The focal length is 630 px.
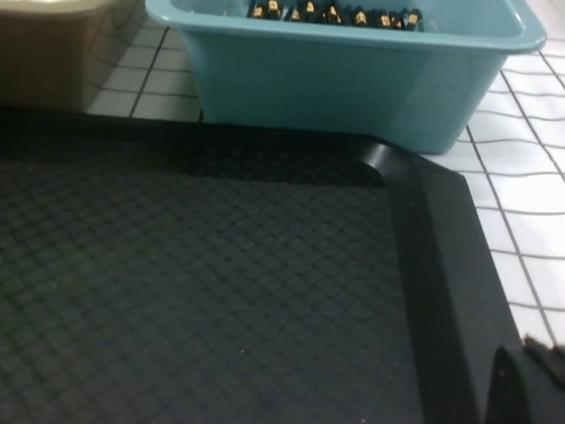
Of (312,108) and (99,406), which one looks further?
(312,108)

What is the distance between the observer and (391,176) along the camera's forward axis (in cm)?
38.7

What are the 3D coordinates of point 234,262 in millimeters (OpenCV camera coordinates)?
(-25, 26, 324)

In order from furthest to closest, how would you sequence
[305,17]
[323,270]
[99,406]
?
1. [305,17]
2. [323,270]
3. [99,406]

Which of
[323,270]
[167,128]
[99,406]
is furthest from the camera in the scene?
[167,128]

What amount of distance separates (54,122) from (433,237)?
9.76 inches

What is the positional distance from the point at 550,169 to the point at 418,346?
0.196 metres

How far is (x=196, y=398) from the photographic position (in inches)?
10.19

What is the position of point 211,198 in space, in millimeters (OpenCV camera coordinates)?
(-41, -8, 365)

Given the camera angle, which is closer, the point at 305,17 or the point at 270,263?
the point at 270,263

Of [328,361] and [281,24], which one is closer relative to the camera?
[328,361]

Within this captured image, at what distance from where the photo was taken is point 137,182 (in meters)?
0.374

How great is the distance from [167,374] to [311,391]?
62 millimetres

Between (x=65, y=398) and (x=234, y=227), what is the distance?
127 mm

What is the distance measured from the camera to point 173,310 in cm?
29.6

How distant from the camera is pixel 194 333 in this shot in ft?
0.939

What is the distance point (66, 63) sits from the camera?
38.4 cm

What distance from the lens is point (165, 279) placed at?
31.2 centimetres

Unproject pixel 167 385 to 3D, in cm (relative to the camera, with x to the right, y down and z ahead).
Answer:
(-4.8, 7.3, 26.3)

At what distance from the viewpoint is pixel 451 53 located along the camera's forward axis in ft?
1.157

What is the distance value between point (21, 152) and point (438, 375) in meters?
0.280

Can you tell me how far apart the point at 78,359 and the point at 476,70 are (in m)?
0.264

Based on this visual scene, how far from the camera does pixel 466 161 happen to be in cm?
41.6
